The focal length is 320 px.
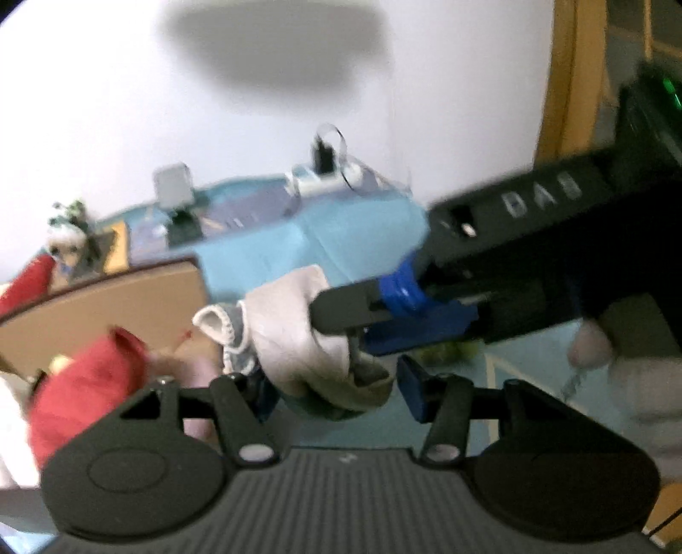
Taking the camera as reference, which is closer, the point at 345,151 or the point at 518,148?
the point at 345,151

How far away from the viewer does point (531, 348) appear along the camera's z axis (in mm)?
330

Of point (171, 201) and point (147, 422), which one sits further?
point (171, 201)

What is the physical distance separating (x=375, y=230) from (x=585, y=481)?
1.653 ft

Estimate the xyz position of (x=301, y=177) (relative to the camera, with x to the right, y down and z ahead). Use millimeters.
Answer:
(-107, -226, 651)

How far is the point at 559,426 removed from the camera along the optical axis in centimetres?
6.1

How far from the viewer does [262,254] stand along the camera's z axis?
462 millimetres

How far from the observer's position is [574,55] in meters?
0.848

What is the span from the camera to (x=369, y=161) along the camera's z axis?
79.6 cm

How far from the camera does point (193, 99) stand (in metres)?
0.493

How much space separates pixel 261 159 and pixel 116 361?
593 millimetres

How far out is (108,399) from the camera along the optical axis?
5.51 inches

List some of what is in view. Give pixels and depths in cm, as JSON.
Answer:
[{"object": "cardboard box", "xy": [119, 307], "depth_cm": 26.3}]

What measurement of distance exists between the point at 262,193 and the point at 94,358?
0.564 m

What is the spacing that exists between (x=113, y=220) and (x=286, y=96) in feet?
1.503

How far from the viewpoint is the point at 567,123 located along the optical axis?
105.5 centimetres

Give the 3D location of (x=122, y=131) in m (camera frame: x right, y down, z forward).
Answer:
(-0.445, -0.296, 0.445)

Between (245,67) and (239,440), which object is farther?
(245,67)
